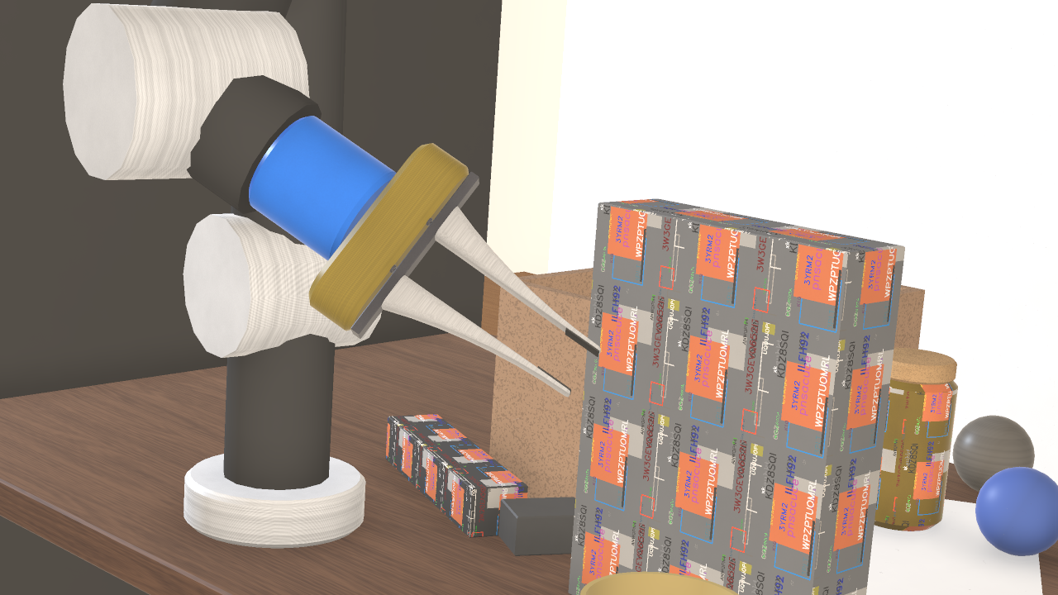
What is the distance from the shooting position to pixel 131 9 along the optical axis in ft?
3.087

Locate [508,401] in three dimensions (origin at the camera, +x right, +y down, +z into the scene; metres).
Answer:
(-0.016, 0.081, 1.325)

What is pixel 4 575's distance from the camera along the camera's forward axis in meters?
1.545

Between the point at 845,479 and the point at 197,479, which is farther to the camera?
the point at 197,479

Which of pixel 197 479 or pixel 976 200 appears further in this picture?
pixel 976 200

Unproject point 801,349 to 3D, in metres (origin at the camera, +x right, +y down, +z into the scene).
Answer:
(0.157, 0.030, 0.976)

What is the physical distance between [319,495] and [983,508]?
493mm

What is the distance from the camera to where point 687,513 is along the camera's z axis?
41.33 inches

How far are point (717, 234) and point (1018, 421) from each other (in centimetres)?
72.0

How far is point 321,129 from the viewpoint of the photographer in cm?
95.9

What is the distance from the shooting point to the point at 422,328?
1.872m

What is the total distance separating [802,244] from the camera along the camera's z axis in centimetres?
96.9

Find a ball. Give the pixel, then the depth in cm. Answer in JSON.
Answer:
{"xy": [990, 449], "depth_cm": 139.5}

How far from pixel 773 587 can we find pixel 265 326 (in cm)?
38.8

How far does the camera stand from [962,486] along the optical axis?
144.6 centimetres

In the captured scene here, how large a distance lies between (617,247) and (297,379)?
262 millimetres

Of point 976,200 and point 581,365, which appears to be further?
point 976,200

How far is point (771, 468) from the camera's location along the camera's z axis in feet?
3.277
